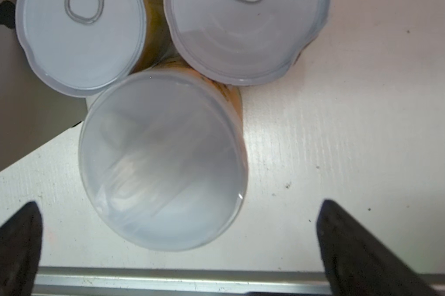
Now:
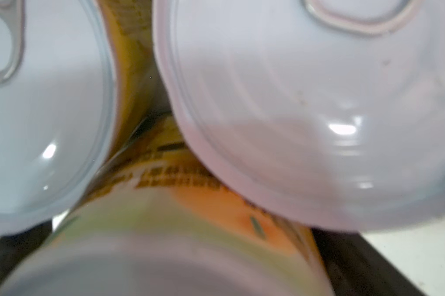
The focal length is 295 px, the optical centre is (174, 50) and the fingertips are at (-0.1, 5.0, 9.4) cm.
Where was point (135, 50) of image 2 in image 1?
[154, 11]
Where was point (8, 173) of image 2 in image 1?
[89, 67]
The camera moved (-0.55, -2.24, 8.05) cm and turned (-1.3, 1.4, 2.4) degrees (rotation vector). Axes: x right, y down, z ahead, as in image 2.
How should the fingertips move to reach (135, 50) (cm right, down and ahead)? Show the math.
Same point in image 1: (154, 11)
Lens distortion: small, but non-square pixels can throw off triangulation
Estimated depth ≈ 8.0 cm
Right of the camera = (x - centre x) * depth / focal length = (135 - 174) * 8.0 / 295 = -1.1 cm
Down from the camera = (y - centre y) * depth / focal length = (50 - 50) * 8.0 / 295 = 0.0 cm
From the fingertips = (right, down, depth) - fingertips = (-1.1, 0.0, 8.0) - (-0.1, 5.0, 9.4) = (-1.0, -5.0, -1.4) cm
Between the fingers? no
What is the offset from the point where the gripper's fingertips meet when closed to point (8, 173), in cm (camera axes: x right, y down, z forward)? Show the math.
Same point in image 1: (89, 67)
Lens distortion: small
Without the rotation = (89, 67) rotated by (1.3, -1.4, -2.4) degrees = (82, 64)
Disparity in y = 64 - 173 = -109 px
Pixels from centre = 64 - 50 = 14 px
Depth = (focal length * move down - pixels from centre * move ahead) / disparity = (295 * (-2.24) - 14 * 8.05) / (-109) = (-660.8 - 112.7) / (-109) = -773.5 / (-109) = 7.1 cm
Right of the camera ≈ -4.0 cm
Down from the camera ≈ 2.8 cm
From the fingertips = (right, down, depth) - fingertips = (-4.0, 2.8, 7.1) - (-0.1, 5.0, 9.4) = (-3.9, -2.2, -2.3) cm
Between the fingers? no
